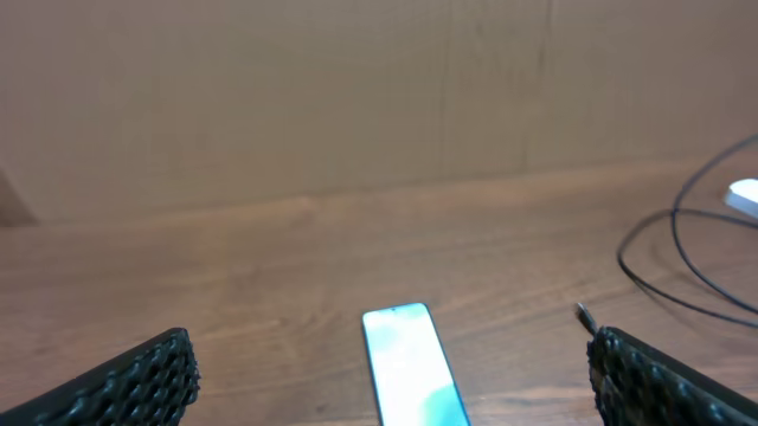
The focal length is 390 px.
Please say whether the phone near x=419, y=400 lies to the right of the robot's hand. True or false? True.
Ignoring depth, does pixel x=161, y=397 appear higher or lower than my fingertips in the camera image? Lower.
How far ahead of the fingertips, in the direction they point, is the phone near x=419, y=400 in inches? 7
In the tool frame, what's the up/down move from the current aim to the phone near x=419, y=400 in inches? 9 down
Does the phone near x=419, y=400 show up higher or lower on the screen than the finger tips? Lower.
